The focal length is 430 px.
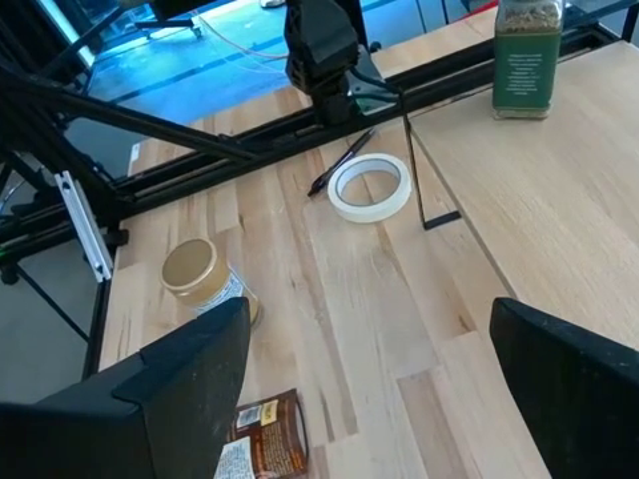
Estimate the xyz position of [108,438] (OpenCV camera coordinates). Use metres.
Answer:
(-0.025, 0.023, 0.051)

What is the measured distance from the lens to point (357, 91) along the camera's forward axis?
2.037ft

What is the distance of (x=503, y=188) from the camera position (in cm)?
30.2

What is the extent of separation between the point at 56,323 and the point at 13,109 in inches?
53.73

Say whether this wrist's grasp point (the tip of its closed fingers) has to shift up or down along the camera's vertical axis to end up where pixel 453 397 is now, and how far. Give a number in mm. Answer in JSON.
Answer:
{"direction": "down", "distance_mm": 117}

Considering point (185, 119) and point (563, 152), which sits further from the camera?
point (185, 119)

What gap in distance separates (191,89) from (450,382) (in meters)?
2.469

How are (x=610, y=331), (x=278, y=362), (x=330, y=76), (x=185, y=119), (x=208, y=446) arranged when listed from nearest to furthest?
(x=208, y=446)
(x=610, y=331)
(x=278, y=362)
(x=330, y=76)
(x=185, y=119)

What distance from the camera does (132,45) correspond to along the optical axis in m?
3.148

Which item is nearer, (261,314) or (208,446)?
(208,446)

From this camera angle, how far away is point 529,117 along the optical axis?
13.15 inches

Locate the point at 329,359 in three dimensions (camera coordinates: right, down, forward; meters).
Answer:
(0.010, 0.118, 0.421)

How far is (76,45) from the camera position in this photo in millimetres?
2638

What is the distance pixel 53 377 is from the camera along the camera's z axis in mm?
1475

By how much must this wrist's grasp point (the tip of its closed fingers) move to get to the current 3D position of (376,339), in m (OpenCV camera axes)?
(0.041, 0.079, 0.310)

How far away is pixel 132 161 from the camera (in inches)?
29.32

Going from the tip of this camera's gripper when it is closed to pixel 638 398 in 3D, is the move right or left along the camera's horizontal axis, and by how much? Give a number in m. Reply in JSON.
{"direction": "right", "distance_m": 0.032}

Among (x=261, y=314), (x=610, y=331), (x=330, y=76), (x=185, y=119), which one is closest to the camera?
(x=610, y=331)

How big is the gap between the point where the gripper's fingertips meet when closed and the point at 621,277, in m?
0.206

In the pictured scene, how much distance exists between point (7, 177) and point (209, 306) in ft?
8.400

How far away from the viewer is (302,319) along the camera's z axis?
0.457 meters

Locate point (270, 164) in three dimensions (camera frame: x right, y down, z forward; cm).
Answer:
(-7.0, -11.0, 63.3)

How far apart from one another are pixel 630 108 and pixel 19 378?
6.052 ft

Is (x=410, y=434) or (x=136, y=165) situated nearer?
(x=410, y=434)

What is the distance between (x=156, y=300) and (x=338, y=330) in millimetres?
243

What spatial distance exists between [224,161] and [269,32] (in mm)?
2315

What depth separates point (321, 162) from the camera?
1.973 feet
